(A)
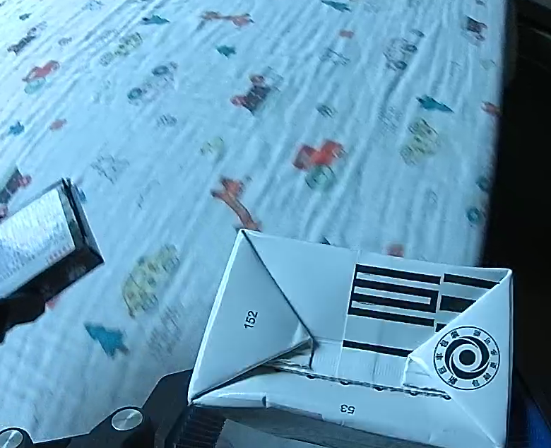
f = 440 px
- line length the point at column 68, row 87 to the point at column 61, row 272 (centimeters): 24.6
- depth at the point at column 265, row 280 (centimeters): 9.1
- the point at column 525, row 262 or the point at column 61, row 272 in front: point at column 61, row 272
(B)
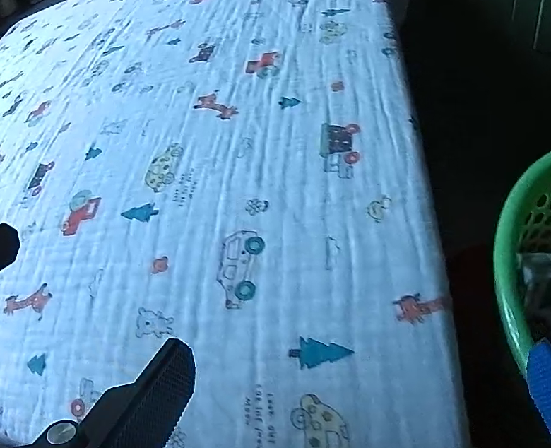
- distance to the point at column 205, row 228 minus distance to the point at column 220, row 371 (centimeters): 6.3
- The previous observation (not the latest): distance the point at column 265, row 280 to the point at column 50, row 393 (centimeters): 21.1
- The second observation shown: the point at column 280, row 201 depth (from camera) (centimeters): 28.8
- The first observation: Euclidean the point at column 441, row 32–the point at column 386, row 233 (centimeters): 26.1
